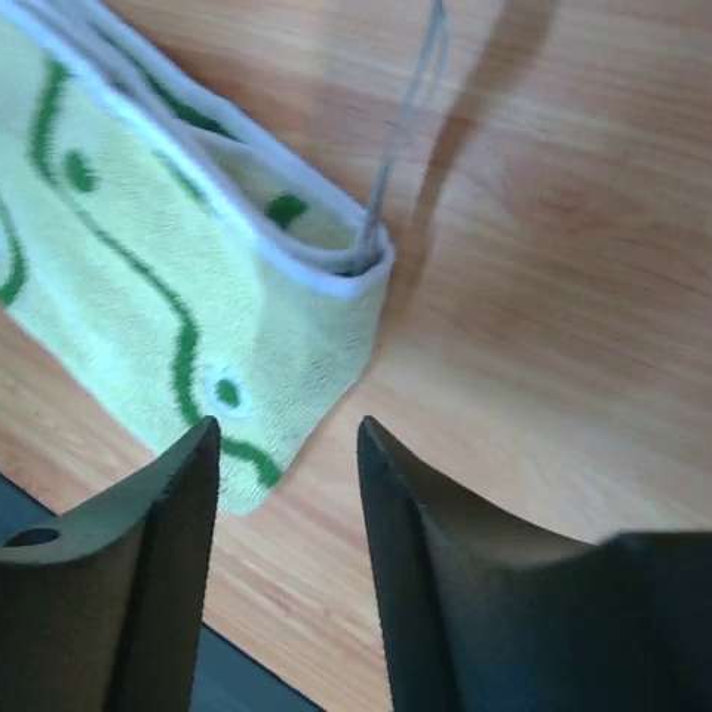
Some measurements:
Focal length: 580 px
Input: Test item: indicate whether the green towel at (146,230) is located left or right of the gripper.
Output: left
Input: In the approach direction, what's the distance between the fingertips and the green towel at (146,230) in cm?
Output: 5
